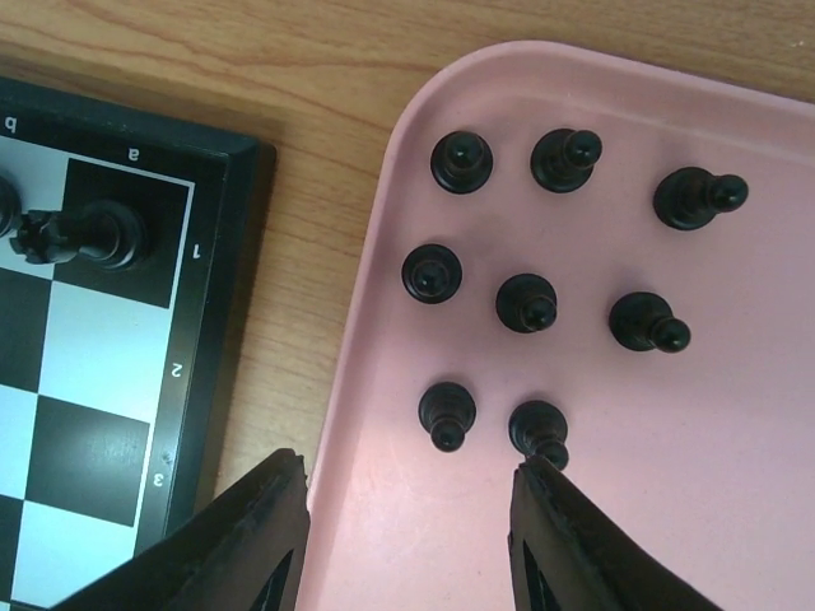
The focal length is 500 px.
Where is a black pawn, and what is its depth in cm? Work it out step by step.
Pixel: (692, 196)
Edge pixels: (686, 169), (711, 219)
Size in pixels = sqrt((711 - 686)^2 + (219 - 169)^2) = 56 px
Real size: about 1.4 cm
Distance from the camera = focal length * real size / size in pixels = 500 * 1.4 / 56 = 12.5 cm
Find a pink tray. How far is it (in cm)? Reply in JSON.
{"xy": [692, 442], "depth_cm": 13.6}
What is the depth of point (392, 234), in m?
0.130
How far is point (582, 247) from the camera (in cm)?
13.0
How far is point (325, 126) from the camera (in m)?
0.133
